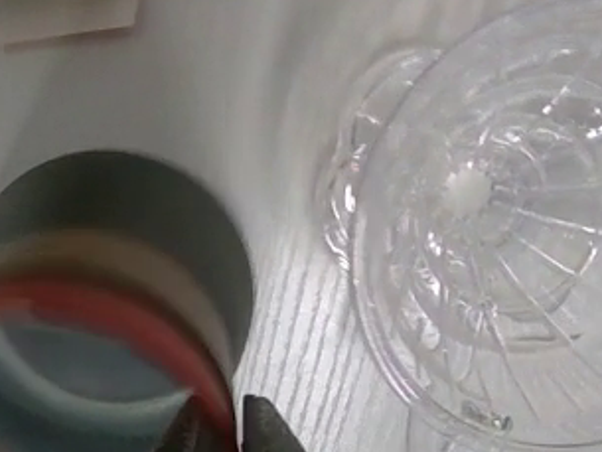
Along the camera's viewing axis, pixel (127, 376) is 17.6 cm out.
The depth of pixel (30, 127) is 23.4 cm.
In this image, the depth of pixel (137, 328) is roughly 14.1 cm.
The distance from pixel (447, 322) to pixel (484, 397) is 3.1 cm.
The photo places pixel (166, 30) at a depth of 23.4 cm.
